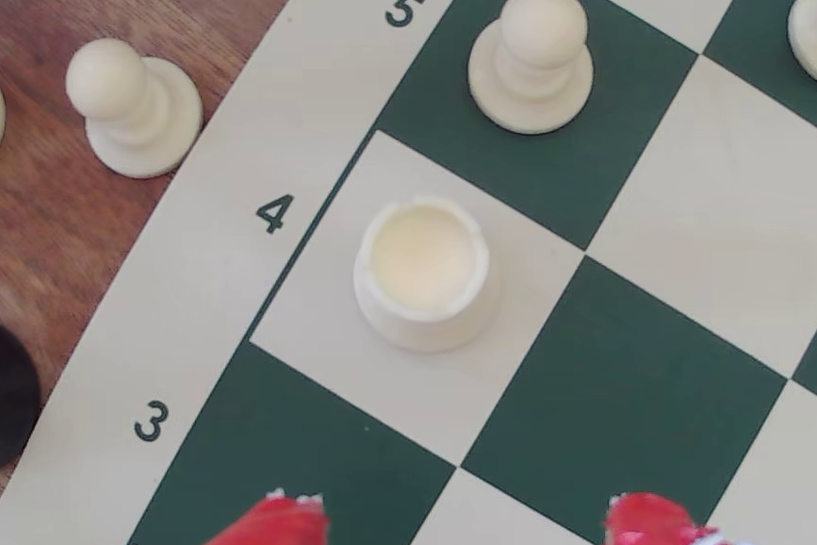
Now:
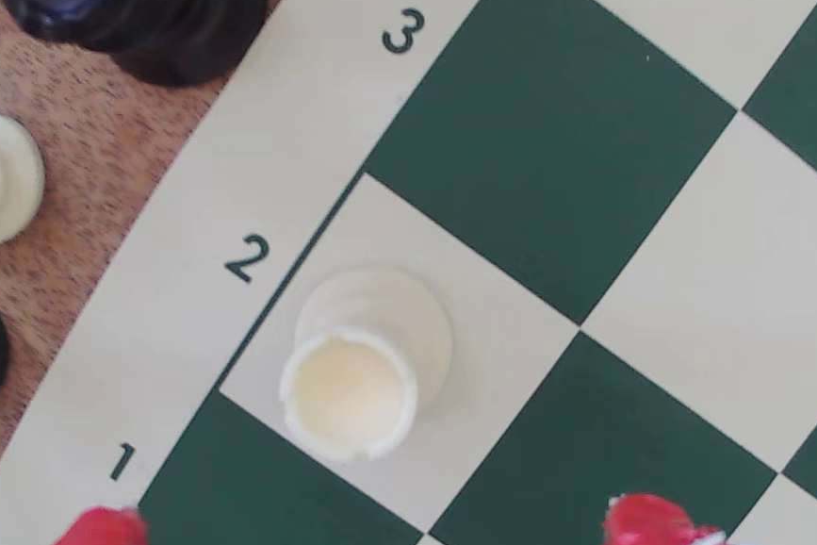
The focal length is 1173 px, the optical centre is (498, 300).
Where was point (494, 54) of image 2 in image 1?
[228, 437]
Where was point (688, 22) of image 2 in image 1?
[399, 393]
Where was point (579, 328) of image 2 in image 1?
out of view
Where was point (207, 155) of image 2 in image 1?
[5, 531]
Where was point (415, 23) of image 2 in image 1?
[160, 413]
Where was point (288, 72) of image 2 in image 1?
[61, 460]
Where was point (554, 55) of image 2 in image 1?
[281, 435]
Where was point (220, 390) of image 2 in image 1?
out of view
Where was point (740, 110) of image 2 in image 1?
[455, 469]
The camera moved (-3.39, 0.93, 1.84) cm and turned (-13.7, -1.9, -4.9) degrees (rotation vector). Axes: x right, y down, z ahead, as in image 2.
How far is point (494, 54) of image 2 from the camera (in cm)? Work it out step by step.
In image 1: (228, 437)
Lens distortion: too large to triangulate
Depth by eye ≈ 15.2 cm
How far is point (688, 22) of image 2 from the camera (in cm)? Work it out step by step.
In image 1: (399, 393)
Lens distortion: too large to triangulate
Depth by eye ≈ 15.2 cm
